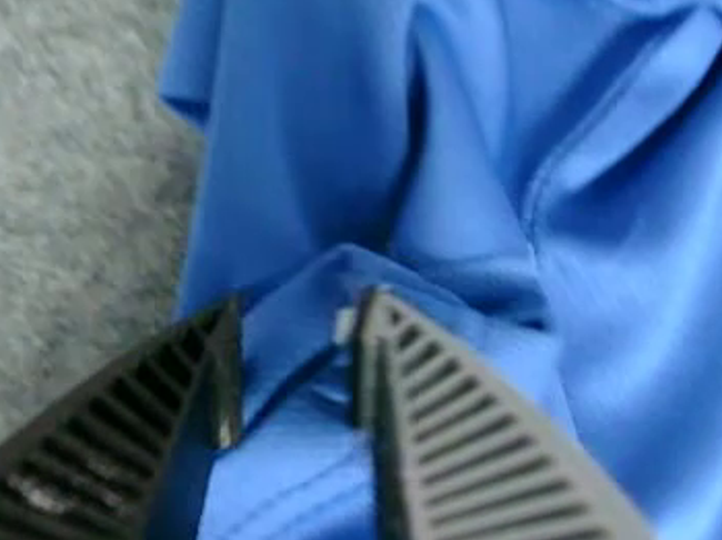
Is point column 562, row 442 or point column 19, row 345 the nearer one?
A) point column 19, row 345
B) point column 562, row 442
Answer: B) point column 562, row 442
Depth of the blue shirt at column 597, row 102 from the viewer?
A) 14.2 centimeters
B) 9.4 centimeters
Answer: A) 14.2 centimeters
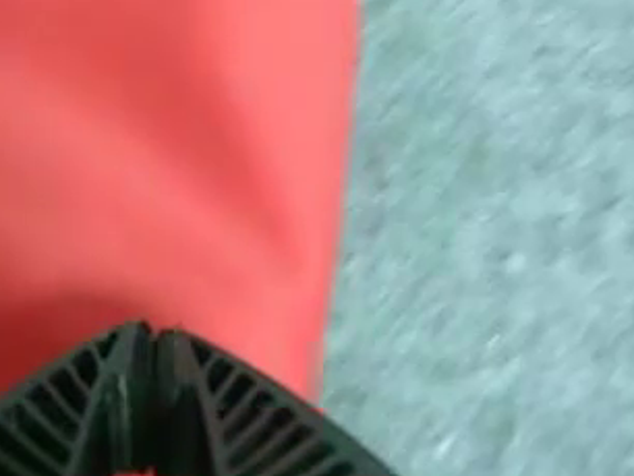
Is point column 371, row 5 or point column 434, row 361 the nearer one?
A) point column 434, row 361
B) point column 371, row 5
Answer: A) point column 434, row 361
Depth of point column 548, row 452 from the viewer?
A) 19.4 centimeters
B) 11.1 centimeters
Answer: A) 19.4 centimeters
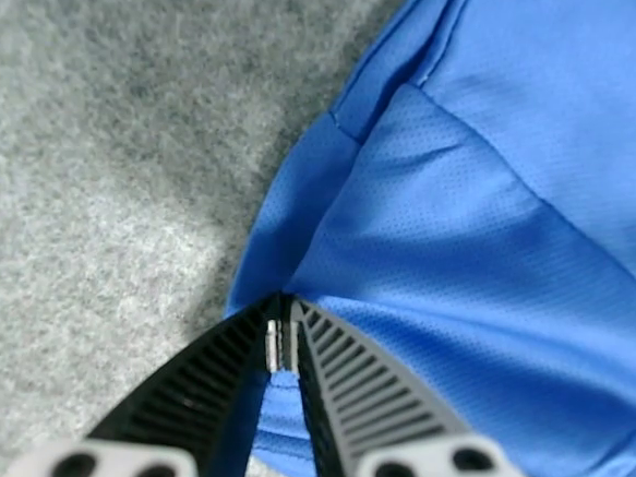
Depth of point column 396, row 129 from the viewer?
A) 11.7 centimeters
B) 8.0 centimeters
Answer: A) 11.7 centimeters
